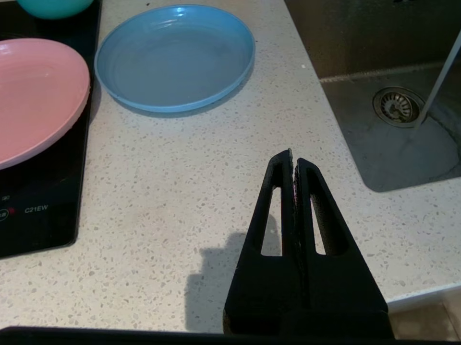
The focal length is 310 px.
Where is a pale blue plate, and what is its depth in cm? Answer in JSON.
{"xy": [175, 55], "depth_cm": 41.0}
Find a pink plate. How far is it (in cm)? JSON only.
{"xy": [19, 77], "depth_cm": 37.0}
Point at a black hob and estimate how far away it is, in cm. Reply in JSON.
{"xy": [15, 202], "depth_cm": 29.5}
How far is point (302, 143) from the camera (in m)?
0.340
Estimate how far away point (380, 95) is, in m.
0.684
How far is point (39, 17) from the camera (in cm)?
42.9
